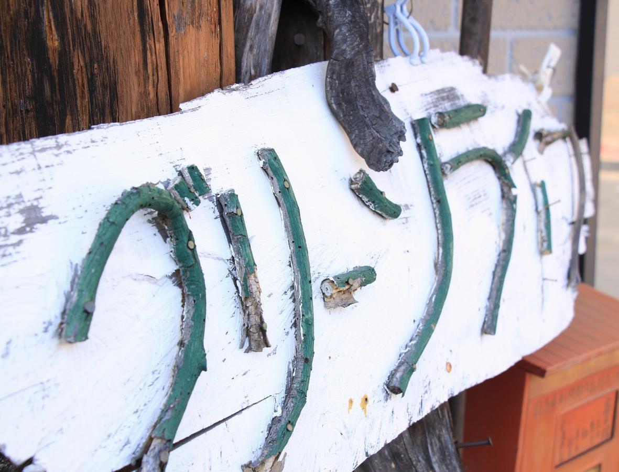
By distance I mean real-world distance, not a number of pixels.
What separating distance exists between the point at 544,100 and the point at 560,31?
75cm

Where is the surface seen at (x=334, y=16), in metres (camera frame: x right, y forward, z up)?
(0.03, 0.76, 0.28)

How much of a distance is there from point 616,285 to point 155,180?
2862mm

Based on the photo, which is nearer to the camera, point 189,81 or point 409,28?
point 189,81

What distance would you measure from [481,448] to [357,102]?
2.52 feet

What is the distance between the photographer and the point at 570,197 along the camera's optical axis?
1.15m

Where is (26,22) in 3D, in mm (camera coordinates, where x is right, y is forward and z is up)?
(-306, 653, 231)

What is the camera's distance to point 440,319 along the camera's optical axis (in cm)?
89

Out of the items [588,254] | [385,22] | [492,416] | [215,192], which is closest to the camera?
[215,192]

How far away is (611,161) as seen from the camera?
5629mm

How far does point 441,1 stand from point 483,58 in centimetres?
47

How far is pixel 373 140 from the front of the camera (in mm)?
777

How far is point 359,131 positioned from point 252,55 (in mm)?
180

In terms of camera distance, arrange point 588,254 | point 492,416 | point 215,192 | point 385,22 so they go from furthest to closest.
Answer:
point 588,254
point 492,416
point 385,22
point 215,192

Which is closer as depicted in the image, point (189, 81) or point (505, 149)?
point (189, 81)

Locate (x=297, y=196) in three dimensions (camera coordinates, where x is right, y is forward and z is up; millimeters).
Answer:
(-14, 729, 48)

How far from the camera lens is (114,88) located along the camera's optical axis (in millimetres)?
709

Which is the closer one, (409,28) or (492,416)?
(409,28)

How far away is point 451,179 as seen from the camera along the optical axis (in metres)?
0.93

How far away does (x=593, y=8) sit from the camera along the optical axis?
172 cm

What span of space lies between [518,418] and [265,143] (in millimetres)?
708

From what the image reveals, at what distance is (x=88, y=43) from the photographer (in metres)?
0.68

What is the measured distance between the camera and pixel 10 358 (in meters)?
0.51
